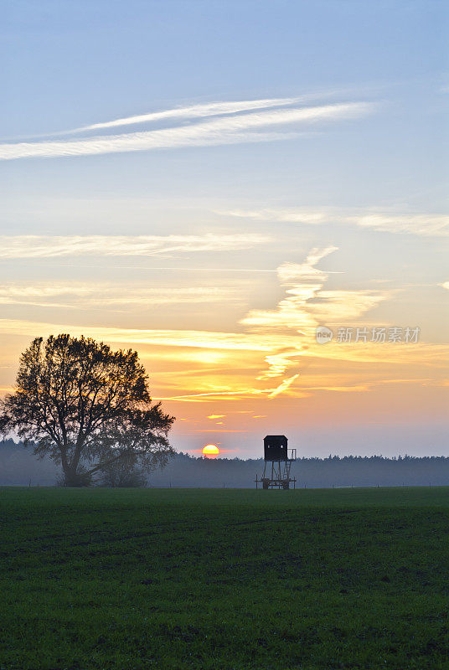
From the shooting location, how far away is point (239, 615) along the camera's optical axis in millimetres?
27875

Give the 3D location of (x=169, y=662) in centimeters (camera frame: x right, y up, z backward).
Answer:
(-184, -1098, -2295)

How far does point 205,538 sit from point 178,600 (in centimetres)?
1418

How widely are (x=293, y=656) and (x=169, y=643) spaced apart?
447 cm

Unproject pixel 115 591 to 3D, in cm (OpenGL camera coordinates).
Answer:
(-516, -1211, -3225)

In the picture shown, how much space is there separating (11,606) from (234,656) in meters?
10.7

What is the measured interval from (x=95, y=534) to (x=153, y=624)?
2171 centimetres

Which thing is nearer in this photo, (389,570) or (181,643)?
(181,643)

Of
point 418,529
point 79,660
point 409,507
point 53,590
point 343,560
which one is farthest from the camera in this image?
point 409,507

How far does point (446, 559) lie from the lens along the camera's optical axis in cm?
3778

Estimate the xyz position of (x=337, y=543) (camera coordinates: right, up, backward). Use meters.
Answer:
(7.13, -13.17, -43.25)

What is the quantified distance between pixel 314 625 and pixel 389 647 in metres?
3.27

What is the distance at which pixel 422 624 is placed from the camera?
26.3m

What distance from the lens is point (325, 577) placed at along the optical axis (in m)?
35.2

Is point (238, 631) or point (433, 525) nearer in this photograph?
point (238, 631)

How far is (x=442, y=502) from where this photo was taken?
67.8m

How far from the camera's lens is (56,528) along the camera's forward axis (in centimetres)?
4956

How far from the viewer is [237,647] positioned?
24.4 metres

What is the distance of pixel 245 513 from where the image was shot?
2244 inches

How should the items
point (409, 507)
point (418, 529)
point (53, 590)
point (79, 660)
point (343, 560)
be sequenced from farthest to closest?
point (409, 507)
point (418, 529)
point (343, 560)
point (53, 590)
point (79, 660)

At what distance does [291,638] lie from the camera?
83.1 feet

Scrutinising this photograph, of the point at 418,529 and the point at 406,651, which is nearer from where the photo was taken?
the point at 406,651

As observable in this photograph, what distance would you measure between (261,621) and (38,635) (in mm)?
8550
